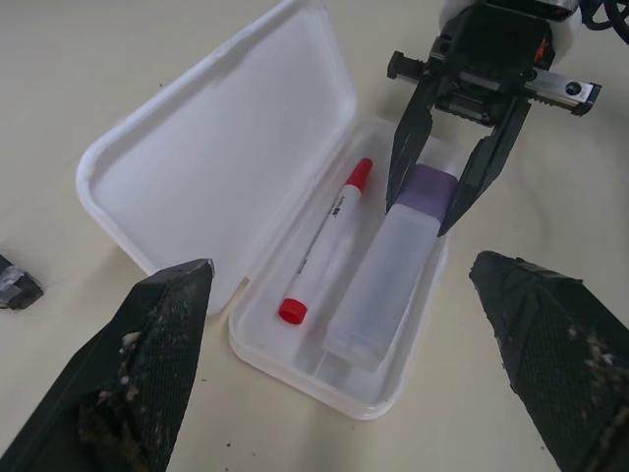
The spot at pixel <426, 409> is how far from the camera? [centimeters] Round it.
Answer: 18 centimeters.
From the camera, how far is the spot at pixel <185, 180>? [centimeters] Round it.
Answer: 17 centimeters.
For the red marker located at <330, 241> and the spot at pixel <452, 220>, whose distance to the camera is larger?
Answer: The red marker located at <330, 241>.
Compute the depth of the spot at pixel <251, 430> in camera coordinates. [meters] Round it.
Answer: 0.17 meters.
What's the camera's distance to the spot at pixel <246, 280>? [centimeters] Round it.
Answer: 21 centimeters.
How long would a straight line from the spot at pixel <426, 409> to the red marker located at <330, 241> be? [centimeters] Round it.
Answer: 10 centimeters.
